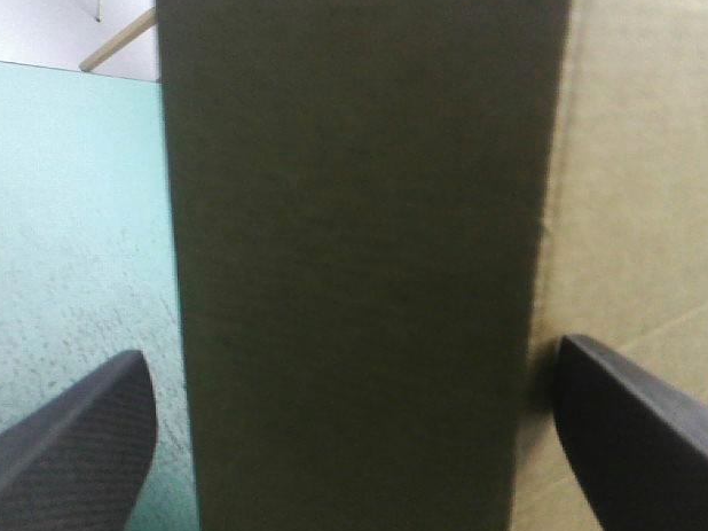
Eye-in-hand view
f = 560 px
Operator: how far between the spot at column 577, row 157 and the spot at column 613, row 64
(Unit: cm) Use a full sentence.
Robot: The straight-line distance between the spot at column 577, row 157 and the spot at column 613, row 64 is 1.8 cm.
Operator: So how far away from us is the spot at column 47, row 491 in this picture (cm)? Use a full sentence.
Robot: In camera coordinates, the spot at column 47, row 491 has a depth of 8.2 cm.
Operator: distance from the spot at column 47, row 491 to the spot at column 390, row 94 (cm)? Use a full sentence.
Robot: The spot at column 47, row 491 and the spot at column 390, row 94 sit about 8.6 cm from each other.
Operator: From this vantage point, how far off is the spot at column 613, row 64 (cm)? Use a full sentence.
Robot: The range from the camera to the spot at column 613, row 64 is 10.2 cm.
Operator: Does the spot at column 390, row 94 lie farther from the camera than the spot at column 464, row 501?
Robot: No
Operator: Tell me the distance between the spot at column 481, row 462 and the spot at column 464, row 501. (Unit: cm) Use a full sentence.
Robot: The spot at column 481, row 462 and the spot at column 464, row 501 are 1.2 cm apart.
Operator: Which lies at a shorter distance from the camera: the spot at column 577, row 157 or the spot at column 39, row 273? Use a full sentence.
Robot: Checking the spot at column 577, row 157 against the spot at column 39, row 273, the one with less depth is the spot at column 577, row 157.
